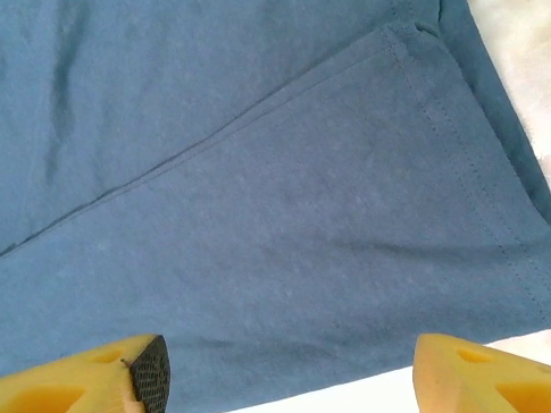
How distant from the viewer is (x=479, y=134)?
16.8cm

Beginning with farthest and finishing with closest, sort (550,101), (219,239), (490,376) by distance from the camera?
(219,239) > (550,101) > (490,376)

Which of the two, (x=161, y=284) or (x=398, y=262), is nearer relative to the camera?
(x=398, y=262)

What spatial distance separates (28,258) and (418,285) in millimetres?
213

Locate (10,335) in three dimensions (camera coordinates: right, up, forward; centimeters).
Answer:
(-15.6, -7.6, 26.8)

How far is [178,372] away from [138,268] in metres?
0.056

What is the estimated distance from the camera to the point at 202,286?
219 mm

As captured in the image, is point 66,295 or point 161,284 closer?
point 161,284

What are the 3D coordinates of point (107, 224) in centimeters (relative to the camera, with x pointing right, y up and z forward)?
(-8.8, -0.9, 23.6)

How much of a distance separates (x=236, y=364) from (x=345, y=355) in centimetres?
5.4

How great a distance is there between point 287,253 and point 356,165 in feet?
0.164

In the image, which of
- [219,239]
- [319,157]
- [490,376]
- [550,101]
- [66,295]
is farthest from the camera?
[66,295]

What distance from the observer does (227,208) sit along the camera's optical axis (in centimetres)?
21.0

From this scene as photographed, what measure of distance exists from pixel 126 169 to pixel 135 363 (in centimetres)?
16.6

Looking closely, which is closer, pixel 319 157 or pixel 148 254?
pixel 319 157

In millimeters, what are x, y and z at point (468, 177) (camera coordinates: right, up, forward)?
(75, 11, 171)

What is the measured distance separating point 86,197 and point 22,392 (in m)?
0.183

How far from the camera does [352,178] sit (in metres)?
0.188

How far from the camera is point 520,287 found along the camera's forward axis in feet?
0.549

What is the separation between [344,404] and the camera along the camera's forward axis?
0.198 m

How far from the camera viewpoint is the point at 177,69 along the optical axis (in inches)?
8.42

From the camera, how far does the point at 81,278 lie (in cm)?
24.6

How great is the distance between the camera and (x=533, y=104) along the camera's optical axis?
0.529ft
